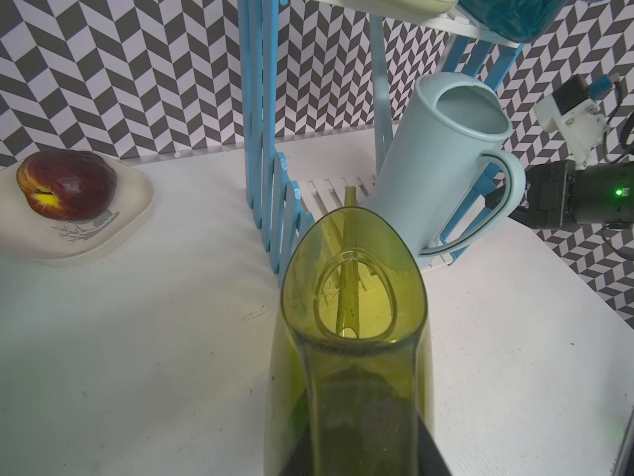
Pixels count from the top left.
depth of the surface at column 465, row 192 - 11.0 inches
distant one of the surface at column 139, row 333, the surface at column 353, row 167 - the surface at column 353, row 167
the surface at column 324, row 436 distance from lens - 2.7 inches
the surface at column 42, row 397 camera depth - 10.2 inches
